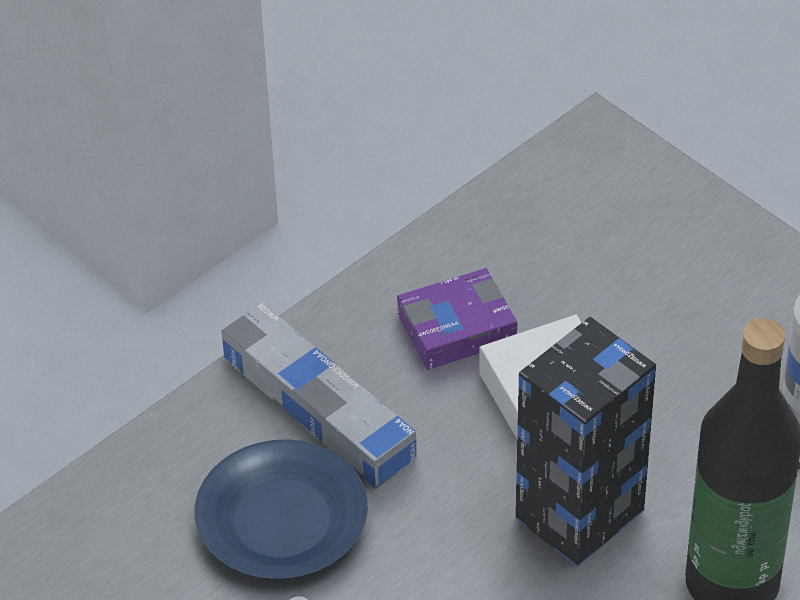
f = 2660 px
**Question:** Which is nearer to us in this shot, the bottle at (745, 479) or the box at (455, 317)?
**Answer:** the bottle

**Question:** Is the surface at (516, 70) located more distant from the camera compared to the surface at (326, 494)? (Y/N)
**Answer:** Y

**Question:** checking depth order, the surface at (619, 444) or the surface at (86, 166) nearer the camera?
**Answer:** the surface at (619, 444)

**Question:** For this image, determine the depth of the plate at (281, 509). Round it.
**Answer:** about 2.2 m

